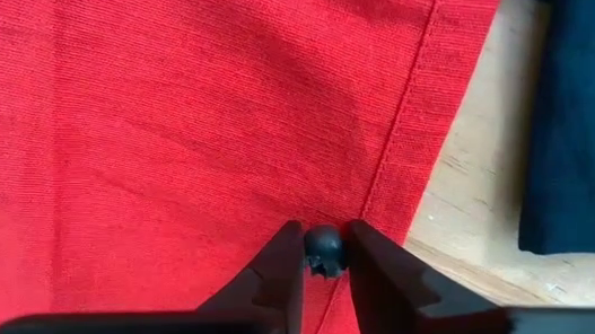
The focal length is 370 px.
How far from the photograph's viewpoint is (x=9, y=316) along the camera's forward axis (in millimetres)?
116

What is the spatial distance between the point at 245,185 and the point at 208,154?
14 millimetres

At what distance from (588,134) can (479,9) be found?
0.137 ft

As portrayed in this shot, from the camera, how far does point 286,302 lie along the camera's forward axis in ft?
0.200

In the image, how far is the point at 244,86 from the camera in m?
0.094

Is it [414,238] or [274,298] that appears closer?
[274,298]

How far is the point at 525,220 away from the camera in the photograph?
3.94 inches

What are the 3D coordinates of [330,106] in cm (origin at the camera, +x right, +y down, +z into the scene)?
(0.8, -1.5, 9.4)

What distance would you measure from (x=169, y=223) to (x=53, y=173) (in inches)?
1.30

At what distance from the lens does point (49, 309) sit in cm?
11.6

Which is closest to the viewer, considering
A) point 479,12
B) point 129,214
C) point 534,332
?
point 534,332

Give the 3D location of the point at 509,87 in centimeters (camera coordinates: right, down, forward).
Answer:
(5.3, -2.0, 9.1)

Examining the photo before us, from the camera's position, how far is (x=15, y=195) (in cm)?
9.6

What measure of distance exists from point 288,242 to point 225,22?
56 millimetres

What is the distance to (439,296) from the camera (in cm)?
6.1

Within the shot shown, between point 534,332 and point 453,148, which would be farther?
point 453,148

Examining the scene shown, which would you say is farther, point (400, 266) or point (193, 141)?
point (193, 141)

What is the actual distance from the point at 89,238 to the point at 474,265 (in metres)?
0.115

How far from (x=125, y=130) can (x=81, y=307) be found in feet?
0.223

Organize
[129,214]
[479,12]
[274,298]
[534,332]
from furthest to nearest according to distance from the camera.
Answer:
1. [129,214]
2. [479,12]
3. [274,298]
4. [534,332]

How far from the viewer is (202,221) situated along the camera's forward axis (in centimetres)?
10.8

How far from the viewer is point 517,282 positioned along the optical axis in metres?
0.109

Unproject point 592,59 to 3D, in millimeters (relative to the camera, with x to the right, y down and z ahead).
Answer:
(68, -25, 84)
